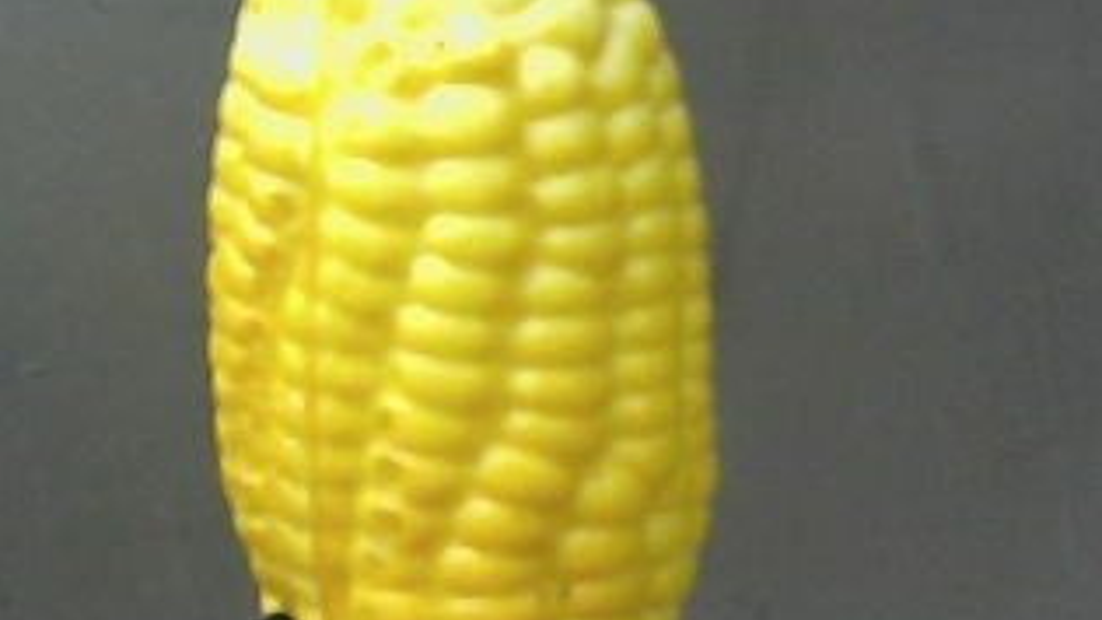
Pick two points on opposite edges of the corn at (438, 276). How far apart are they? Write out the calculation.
Real span ~ 4.2 cm
Edge pixels: (211, 286), (704, 266)
Span in the image = sqrt((704 - 211)**2 + (286 - 266)**2) = 493 px
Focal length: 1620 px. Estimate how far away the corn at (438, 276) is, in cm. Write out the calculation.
Distance = focal length * real span / span in the image = 1620 * 4.2 / 493 = 13.8 cm
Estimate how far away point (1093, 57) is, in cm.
25.4
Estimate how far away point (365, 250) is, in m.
0.13
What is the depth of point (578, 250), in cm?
12.6
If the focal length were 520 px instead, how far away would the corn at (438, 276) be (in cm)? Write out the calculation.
Distance = focal length * real span / span in the image = 520 * 4.2 / 493 = 4.4 cm
